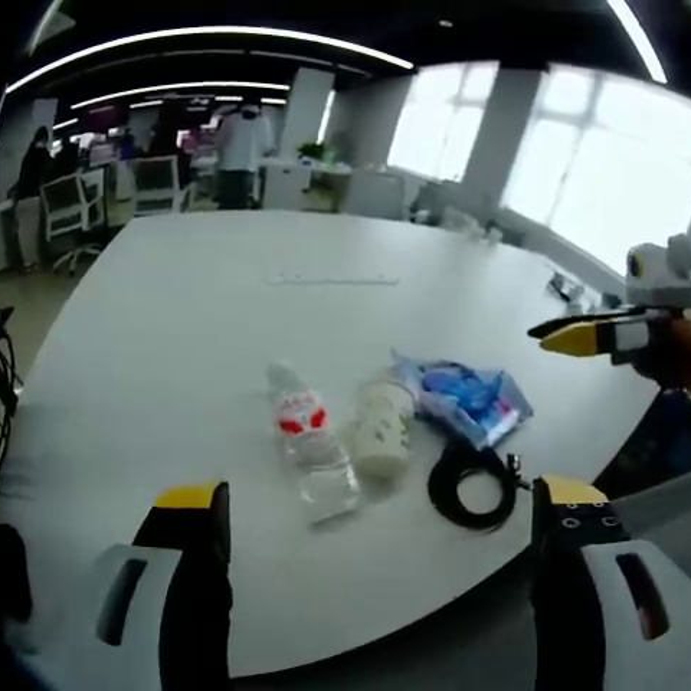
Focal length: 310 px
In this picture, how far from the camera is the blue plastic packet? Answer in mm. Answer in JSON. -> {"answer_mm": 355}
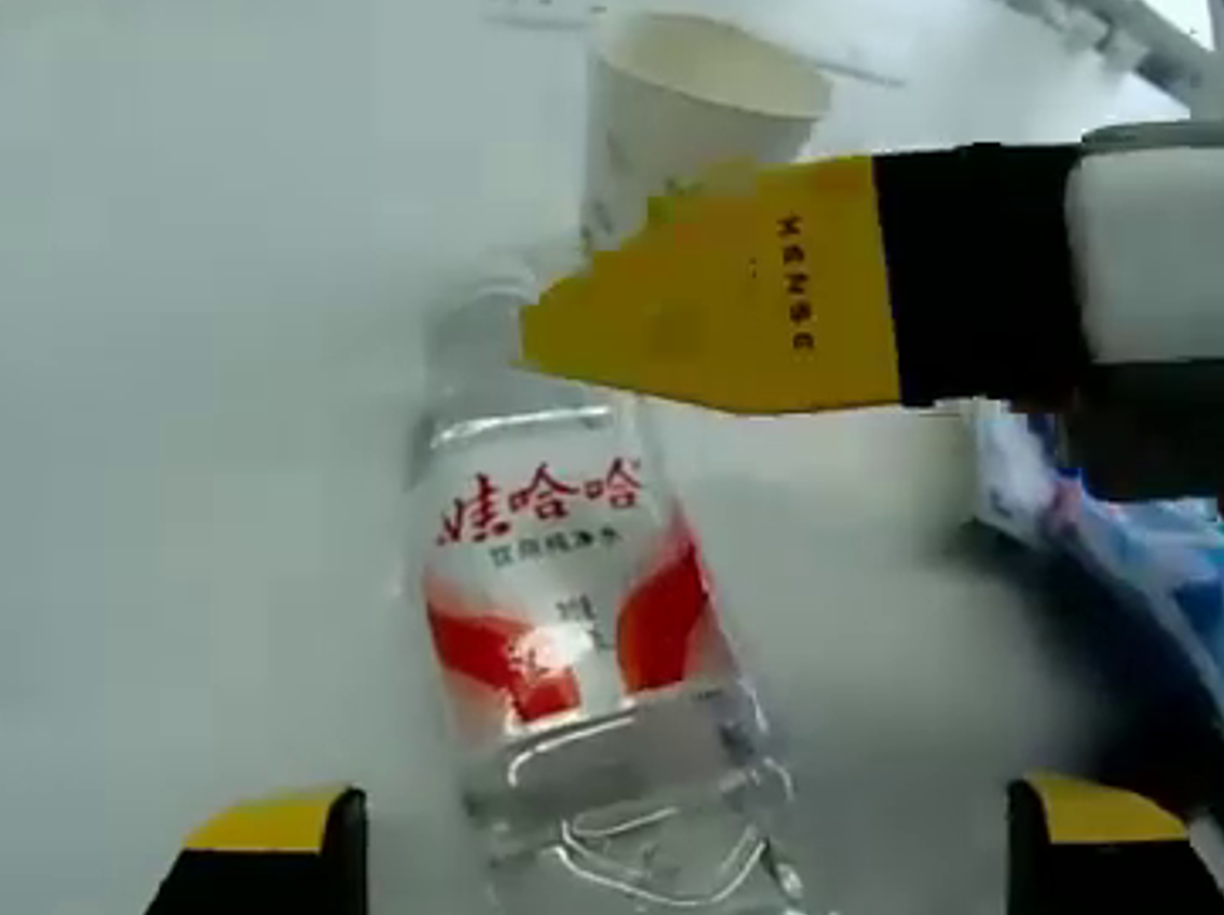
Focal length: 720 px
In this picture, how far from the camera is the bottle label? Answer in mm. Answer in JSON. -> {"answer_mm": 105}
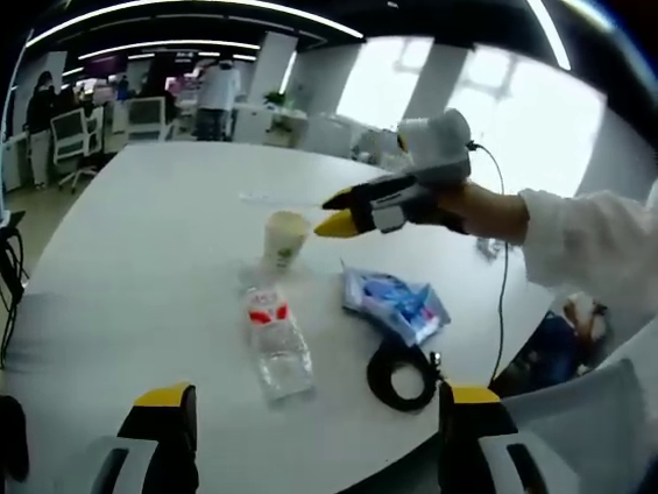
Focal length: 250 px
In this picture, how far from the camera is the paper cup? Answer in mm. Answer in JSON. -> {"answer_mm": 357}
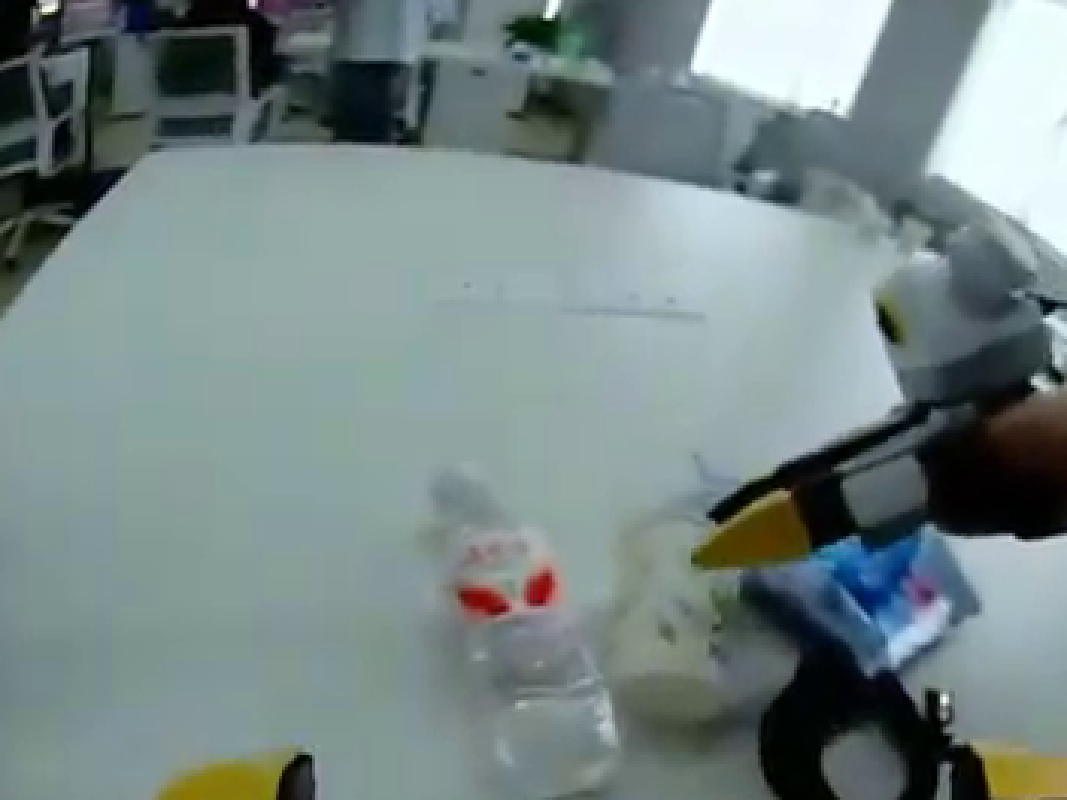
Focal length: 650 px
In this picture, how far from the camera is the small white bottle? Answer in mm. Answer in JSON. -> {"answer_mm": 255}
